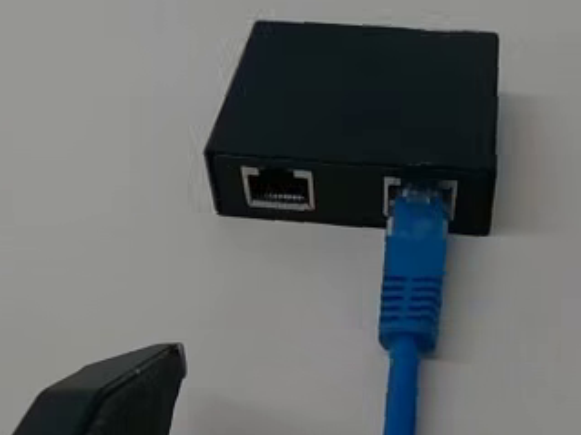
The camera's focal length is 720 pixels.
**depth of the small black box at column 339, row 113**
0.143 m

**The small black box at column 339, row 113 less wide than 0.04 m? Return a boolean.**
false

